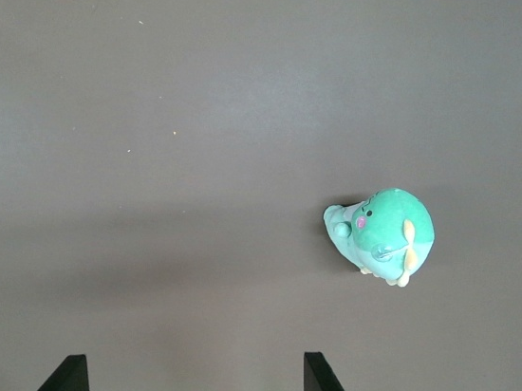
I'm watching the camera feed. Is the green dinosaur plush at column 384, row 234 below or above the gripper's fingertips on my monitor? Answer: above
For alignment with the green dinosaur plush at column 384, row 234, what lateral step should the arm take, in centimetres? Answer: right 22.5
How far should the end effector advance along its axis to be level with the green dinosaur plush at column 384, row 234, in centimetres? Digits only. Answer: 30.9
